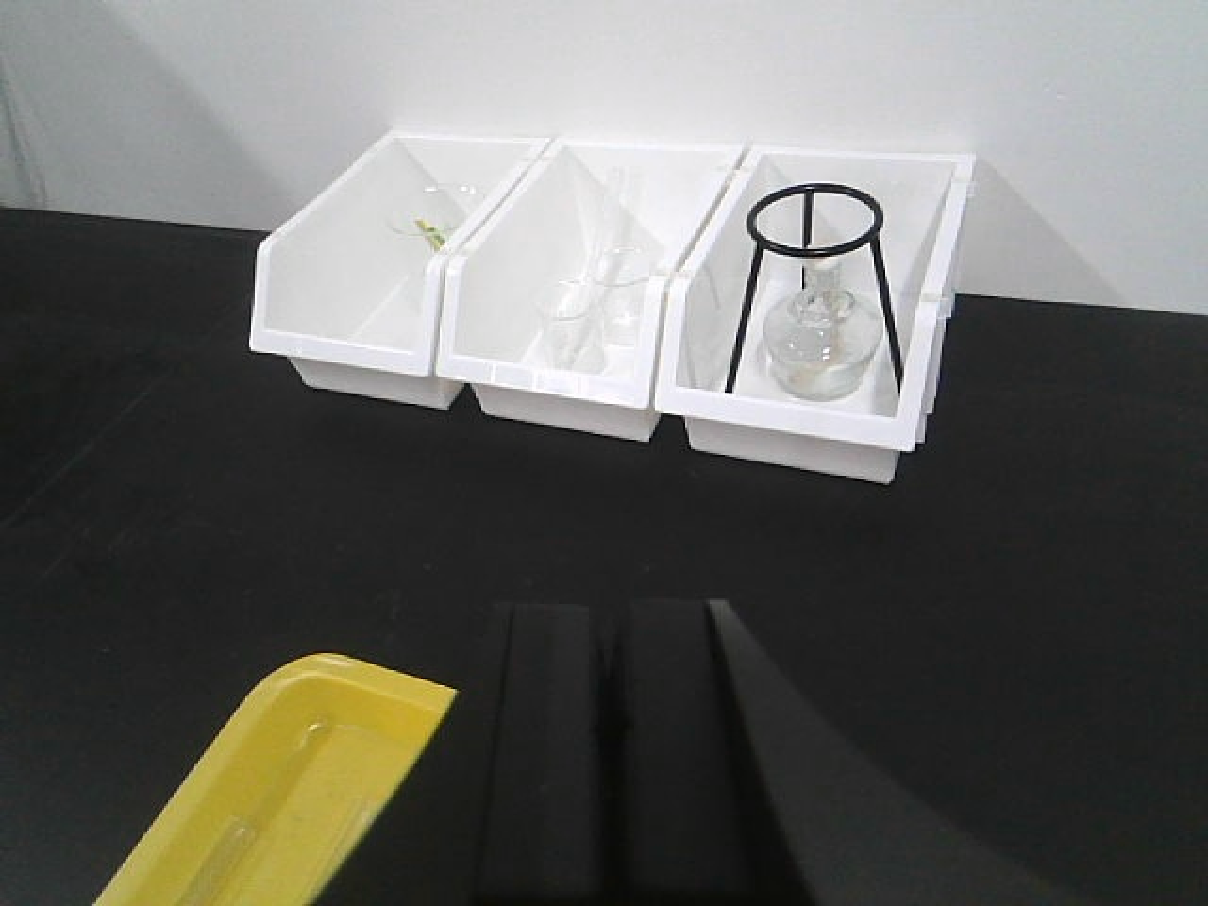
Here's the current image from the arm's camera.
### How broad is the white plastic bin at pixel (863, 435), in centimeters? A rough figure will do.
16 cm.

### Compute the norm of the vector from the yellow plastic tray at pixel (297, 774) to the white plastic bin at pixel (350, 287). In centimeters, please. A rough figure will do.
41 cm.

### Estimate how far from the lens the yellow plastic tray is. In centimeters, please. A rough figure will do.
49 cm.

